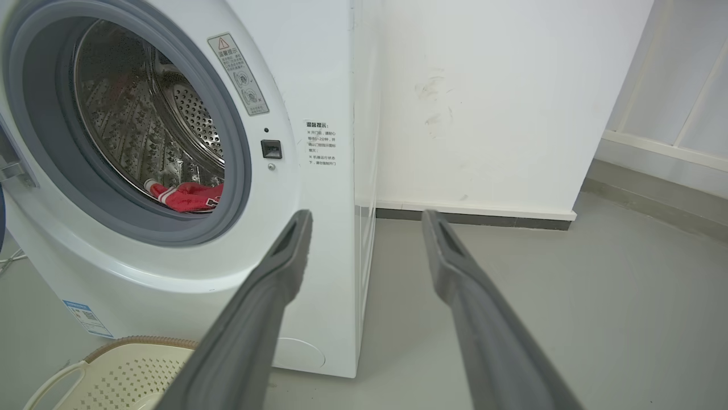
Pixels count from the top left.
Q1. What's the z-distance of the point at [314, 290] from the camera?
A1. about 41.6cm

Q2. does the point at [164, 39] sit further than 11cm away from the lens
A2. yep

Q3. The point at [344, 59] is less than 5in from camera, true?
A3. nope

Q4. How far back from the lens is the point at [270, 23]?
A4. about 24.3cm

